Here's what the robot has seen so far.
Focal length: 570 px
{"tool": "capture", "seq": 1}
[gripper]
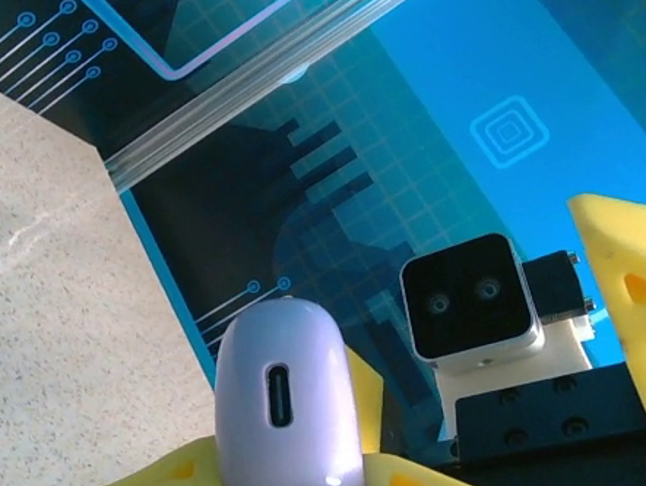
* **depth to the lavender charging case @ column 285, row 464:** 70 millimeters
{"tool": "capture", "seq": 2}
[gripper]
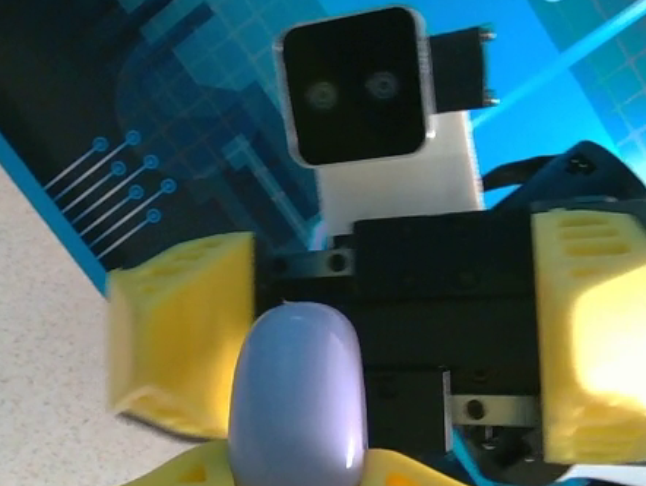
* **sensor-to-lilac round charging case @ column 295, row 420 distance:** 76 millimeters
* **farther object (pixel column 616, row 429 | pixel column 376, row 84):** pixel column 376, row 84
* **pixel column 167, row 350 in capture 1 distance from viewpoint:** 630 millimeters
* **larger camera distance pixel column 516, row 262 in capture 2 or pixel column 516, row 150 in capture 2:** pixel column 516, row 150 in capture 2
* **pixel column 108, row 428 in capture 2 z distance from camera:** 522 millimeters
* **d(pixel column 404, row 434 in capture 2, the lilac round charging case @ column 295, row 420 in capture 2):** 93 millimeters
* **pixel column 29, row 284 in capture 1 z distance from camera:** 463 millimeters
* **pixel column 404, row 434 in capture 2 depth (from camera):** 159 millimeters
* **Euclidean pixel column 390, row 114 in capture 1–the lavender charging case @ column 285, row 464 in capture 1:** 733 millimeters
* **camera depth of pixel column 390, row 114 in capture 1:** 770 millimeters
